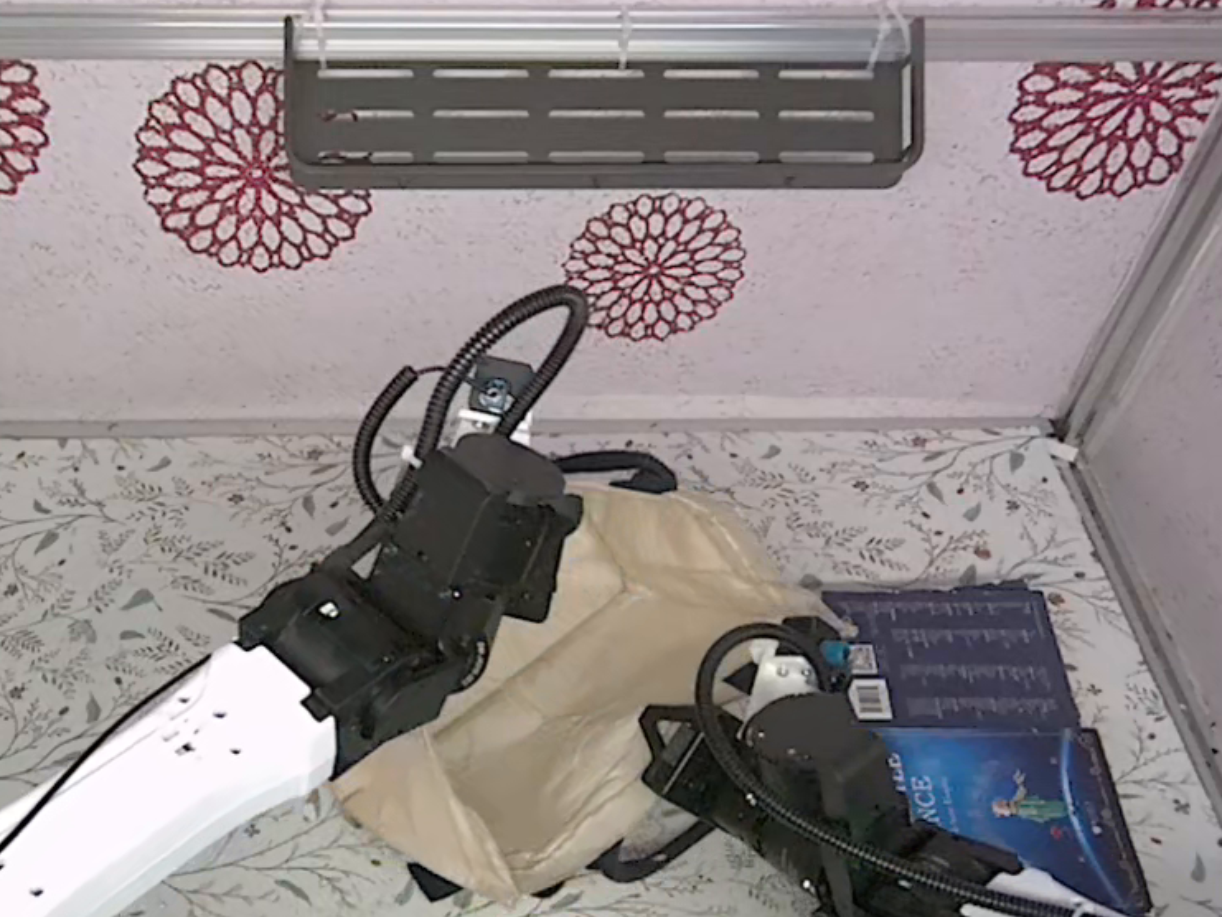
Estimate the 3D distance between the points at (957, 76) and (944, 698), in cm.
50.1
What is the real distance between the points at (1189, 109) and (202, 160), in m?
0.830
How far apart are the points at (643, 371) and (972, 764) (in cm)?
50.8
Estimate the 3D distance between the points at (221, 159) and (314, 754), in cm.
68.7
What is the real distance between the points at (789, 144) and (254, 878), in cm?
70.1
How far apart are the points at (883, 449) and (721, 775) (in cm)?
67.2
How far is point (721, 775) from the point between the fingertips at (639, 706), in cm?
19.5
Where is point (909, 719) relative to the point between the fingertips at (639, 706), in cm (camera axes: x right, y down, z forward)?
22.5, 2.3, 9.7
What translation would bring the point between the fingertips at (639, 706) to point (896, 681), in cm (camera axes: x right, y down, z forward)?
22.1, -0.5, 11.2
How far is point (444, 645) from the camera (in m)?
0.572
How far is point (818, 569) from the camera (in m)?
1.129
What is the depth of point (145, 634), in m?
1.081
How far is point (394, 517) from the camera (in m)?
0.697
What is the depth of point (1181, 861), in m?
0.940
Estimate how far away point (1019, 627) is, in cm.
99.0
